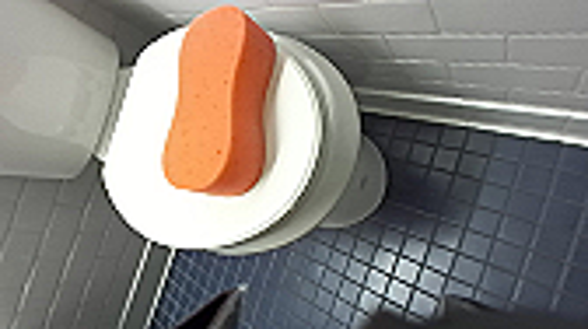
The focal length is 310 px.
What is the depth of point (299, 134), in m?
0.36
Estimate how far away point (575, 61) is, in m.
0.39
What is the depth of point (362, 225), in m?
0.77
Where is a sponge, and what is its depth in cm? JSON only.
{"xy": [222, 99], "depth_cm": 35.0}
